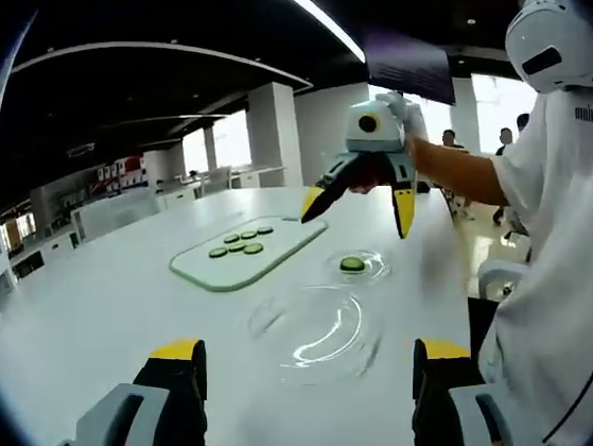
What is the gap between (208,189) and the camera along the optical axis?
2.74m

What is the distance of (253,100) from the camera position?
170.66 inches

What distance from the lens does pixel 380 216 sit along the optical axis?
1.561 ft

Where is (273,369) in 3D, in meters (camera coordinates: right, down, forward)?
(-0.019, 0.110, 0.144)

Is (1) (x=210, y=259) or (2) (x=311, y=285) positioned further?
(1) (x=210, y=259)

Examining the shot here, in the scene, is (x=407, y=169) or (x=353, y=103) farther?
(x=353, y=103)

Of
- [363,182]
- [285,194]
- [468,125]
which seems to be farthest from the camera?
[468,125]

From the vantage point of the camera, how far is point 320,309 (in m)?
0.21

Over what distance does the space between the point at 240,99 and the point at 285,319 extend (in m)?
5.50

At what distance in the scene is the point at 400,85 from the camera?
0.77 metres

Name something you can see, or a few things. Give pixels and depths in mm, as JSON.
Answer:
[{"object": "pale green cutting board", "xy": [240, 256], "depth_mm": 341}]

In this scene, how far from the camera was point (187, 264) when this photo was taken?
13.12 inches

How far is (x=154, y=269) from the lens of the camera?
0.34 meters

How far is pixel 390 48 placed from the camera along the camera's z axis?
707mm

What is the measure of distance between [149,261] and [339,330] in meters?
0.39

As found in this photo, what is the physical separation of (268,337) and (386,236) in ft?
0.88

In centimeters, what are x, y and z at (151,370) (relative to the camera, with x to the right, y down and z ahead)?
(-6.0, 5.8, 6.1)

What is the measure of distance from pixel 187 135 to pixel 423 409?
24.189 feet
